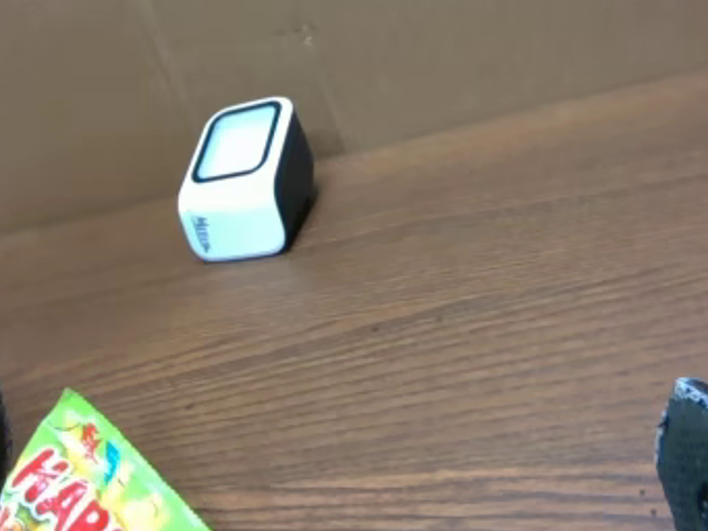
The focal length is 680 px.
Q: If I put my fingers on the left side of the pale green packet at (84,494), from the camera's view, are they between the pale green packet at (84,494) and the white barcode scanner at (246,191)?
A: no
Q: Viewed from the camera, which direction does the white barcode scanner move if it trades places with the pale green packet at (84,494): left or right?
A: left
